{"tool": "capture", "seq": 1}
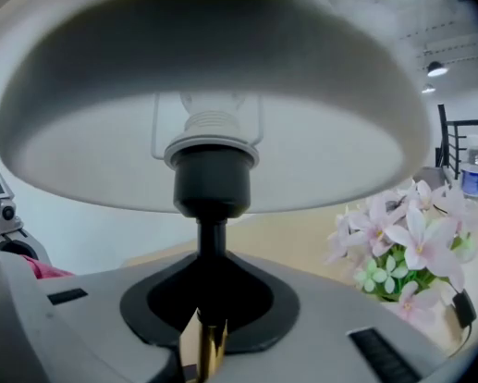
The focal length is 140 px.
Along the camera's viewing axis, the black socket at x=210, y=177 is 0.069 metres out.
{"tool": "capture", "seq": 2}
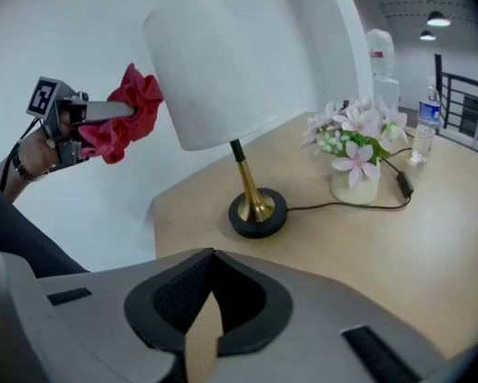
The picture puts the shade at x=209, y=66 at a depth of 0.102 metres.
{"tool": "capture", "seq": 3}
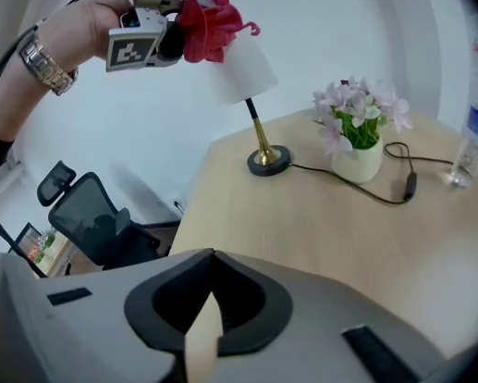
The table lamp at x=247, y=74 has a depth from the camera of 0.213 metres.
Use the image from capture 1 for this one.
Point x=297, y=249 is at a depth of 0.353 metres.
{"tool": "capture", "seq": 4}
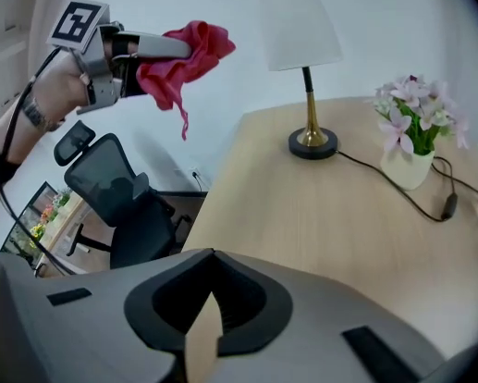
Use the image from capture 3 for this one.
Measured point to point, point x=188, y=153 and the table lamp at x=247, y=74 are 0.708 metres apart.
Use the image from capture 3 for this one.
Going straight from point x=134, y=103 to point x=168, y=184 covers 0.633 metres.
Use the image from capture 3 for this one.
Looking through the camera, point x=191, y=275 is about 0.077 metres away.
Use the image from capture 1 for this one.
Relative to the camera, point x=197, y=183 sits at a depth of 0.068 metres.
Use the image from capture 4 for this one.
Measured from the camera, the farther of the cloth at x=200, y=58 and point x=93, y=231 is point x=93, y=231.
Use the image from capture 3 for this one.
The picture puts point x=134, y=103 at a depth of 0.590 metres.
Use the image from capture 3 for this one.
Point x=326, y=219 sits 0.248 metres from the camera.
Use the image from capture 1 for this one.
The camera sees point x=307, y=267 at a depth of 0.287 metres.
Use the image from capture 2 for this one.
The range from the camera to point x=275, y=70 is 0.588 metres.
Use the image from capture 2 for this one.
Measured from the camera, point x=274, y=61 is 0.561 metres away.
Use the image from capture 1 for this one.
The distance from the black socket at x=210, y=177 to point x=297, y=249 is 0.367 metres.
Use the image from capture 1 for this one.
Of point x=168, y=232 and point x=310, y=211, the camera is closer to point x=168, y=232.
